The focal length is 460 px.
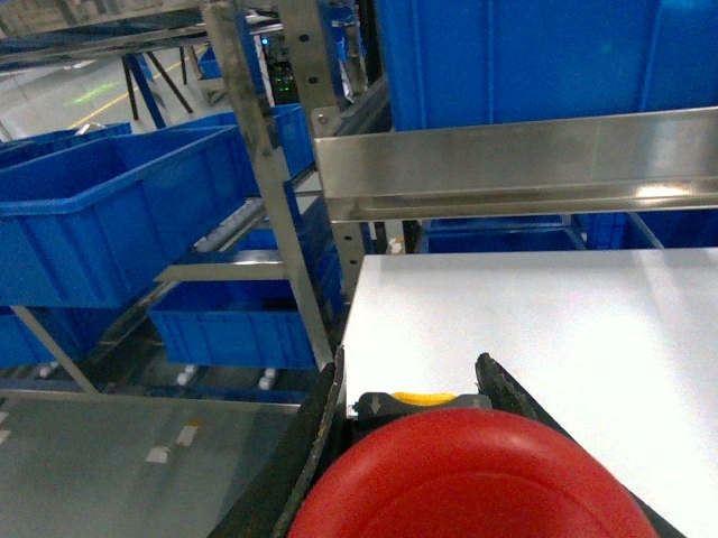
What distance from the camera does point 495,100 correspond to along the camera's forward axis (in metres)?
0.438

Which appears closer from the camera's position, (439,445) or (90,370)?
(439,445)

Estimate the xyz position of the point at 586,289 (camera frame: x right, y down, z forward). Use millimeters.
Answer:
(242, 12, 503)

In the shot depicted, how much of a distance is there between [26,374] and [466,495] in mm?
1664

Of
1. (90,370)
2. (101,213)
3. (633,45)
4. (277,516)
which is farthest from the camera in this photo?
(90,370)

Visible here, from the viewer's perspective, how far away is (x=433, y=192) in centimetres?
48.4

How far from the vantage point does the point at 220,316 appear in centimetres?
107.3

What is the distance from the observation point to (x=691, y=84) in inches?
15.82

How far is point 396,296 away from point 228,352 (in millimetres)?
731

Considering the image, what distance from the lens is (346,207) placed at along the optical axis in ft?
1.769

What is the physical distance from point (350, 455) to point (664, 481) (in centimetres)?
37.0

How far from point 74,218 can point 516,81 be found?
1.845ft

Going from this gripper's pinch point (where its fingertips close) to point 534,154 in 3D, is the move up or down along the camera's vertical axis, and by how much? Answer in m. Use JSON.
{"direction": "up", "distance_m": 0.144}

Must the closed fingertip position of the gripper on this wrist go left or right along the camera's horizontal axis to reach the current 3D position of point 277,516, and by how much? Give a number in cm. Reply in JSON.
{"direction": "left", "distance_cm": 2.1}

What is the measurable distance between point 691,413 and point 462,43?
38.0cm

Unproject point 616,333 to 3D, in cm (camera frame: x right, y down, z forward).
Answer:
(24.8, 5.5, 45.1)

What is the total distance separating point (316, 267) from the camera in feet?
2.613

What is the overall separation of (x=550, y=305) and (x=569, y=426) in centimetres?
15.1

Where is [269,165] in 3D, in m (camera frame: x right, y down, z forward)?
(-0.142, -0.163, 0.647)

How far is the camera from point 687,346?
42.5 cm

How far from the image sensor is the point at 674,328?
44.3 cm

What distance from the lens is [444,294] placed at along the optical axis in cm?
53.6

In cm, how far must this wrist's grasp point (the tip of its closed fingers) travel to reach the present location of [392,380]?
35.8

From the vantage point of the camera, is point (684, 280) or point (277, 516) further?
point (684, 280)

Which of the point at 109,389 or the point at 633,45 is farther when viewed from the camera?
the point at 109,389

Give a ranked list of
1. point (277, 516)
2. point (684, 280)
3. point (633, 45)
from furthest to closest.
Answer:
point (684, 280), point (633, 45), point (277, 516)

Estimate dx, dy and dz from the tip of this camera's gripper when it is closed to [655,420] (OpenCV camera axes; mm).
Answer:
(231, 97, 274)
